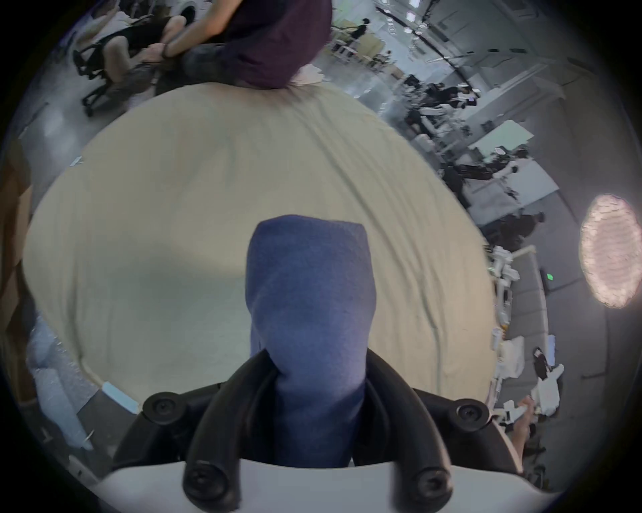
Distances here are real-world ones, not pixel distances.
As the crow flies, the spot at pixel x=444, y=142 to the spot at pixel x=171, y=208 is 4.46 metres.
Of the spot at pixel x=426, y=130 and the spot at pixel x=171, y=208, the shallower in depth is the spot at pixel x=171, y=208.
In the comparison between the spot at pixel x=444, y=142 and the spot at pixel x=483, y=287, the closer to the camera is the spot at pixel x=483, y=287.
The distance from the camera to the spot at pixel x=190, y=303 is 0.19 metres.
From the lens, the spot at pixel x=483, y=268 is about 0.82 metres away.
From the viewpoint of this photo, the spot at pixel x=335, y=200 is 0.37 metres away.
